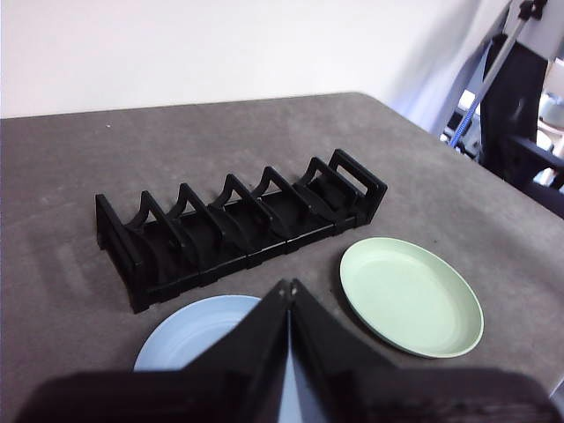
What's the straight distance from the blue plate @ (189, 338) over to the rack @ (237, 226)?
approx. 170 mm
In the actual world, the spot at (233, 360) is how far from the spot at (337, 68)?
approx. 1063 mm
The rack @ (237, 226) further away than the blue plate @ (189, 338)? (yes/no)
yes
